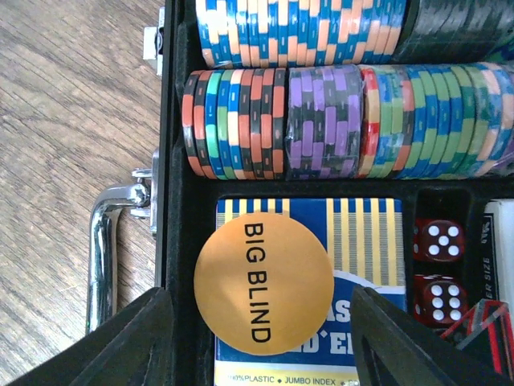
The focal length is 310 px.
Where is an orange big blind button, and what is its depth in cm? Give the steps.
Location: (265, 275)
Edges: (264, 213), (264, 355)
Span in the image = 355 - 213 = 142 px
Physical span ≈ 4.7 cm
Distance from the camera = focal length · physical span / span in the image = 310 · 4.7 / 142 = 10.3 cm
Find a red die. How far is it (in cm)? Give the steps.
Location: (439, 241)
Edges: (414, 239), (464, 242)
Span in the image = √((464 - 414)² + (242 - 239)²) = 50 px
Physical span ≈ 1.7 cm
Distance from the camera = focal length · physical span / span in the image = 310 · 1.7 / 50 = 10.5 cm
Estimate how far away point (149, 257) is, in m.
0.141
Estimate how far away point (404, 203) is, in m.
0.113
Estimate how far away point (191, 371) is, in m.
0.106
